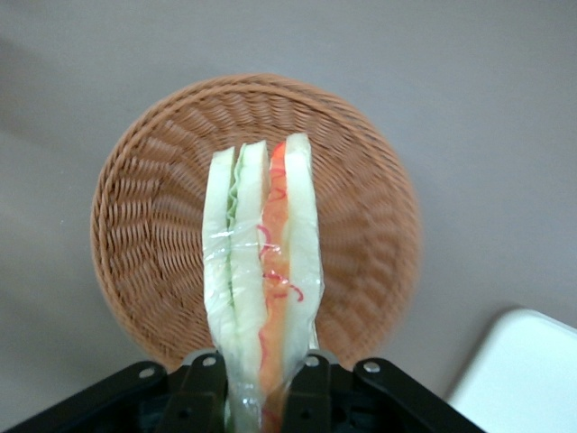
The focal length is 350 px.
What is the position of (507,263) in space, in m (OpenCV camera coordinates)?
(0.225, 0.044, 0.362)

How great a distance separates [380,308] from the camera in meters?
0.322

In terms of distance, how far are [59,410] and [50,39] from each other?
0.373m

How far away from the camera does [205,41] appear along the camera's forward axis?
0.332 meters

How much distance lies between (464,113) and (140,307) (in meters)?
0.366

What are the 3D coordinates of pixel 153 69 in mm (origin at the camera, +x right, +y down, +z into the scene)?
(-134, -147, 338)

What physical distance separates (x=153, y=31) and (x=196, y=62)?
0.050 meters

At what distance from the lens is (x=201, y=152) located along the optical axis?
337 millimetres

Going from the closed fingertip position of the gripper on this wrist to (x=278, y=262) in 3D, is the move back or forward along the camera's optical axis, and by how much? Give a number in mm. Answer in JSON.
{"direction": "back", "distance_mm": 37}

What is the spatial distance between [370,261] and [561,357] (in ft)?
0.793

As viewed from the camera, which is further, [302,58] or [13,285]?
[13,285]

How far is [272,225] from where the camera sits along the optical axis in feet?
0.437

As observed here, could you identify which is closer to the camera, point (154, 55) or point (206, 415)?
point (206, 415)

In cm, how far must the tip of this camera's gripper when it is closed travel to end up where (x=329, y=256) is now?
19.6

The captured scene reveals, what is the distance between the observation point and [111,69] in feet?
1.113

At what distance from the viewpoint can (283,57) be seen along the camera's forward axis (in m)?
0.333

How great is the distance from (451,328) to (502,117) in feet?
0.730

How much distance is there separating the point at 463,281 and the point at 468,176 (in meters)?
0.111

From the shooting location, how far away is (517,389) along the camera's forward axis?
0.383 meters

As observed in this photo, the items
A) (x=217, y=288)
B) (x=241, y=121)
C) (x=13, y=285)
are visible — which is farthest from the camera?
(x=13, y=285)

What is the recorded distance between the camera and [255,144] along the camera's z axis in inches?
6.18

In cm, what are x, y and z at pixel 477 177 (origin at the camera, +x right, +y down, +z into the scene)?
(18.6, -4.4, 34.7)

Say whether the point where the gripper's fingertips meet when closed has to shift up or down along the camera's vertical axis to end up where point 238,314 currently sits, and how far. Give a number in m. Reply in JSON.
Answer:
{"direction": "up", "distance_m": 0.020}

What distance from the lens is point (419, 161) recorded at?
346 millimetres

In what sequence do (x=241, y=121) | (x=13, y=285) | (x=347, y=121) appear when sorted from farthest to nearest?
(x=13, y=285) > (x=241, y=121) > (x=347, y=121)

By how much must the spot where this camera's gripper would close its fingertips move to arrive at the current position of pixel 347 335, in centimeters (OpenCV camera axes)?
(6.6, 5.7, 17.2)

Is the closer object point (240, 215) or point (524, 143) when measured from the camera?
point (240, 215)
